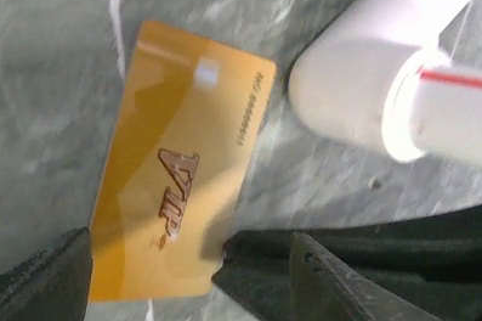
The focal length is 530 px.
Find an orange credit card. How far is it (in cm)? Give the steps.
Pixel: (196, 91)
Edge pixels: (140, 298), (210, 40)
Size in pixels = sqrt((210 - 140)**2 + (298 - 40)**2) = 267 px
True size ~ 8.5 cm
Distance = focal length * true size / size in pixels = 530 * 8.5 / 267 = 16.9 cm
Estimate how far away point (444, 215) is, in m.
0.167
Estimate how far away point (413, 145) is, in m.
0.145
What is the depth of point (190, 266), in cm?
18.2
